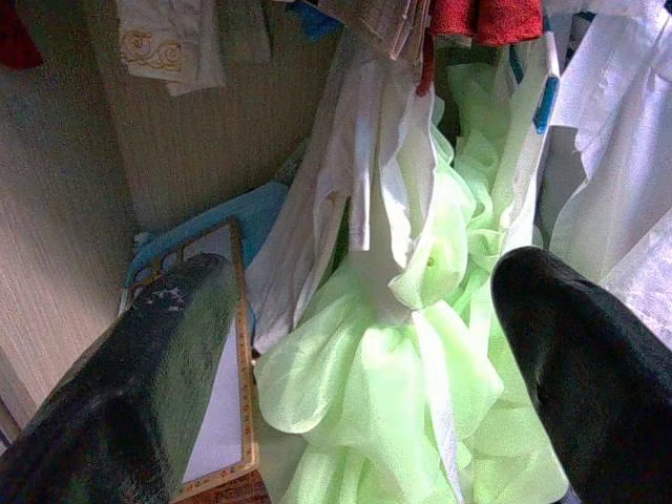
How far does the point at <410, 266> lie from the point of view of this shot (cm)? 31.1
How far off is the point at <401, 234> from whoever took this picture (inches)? 12.6
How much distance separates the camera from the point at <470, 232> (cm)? 39.2
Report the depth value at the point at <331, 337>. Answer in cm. 38.7
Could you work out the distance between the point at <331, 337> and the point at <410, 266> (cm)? 11.7
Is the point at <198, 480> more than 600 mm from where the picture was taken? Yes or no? No
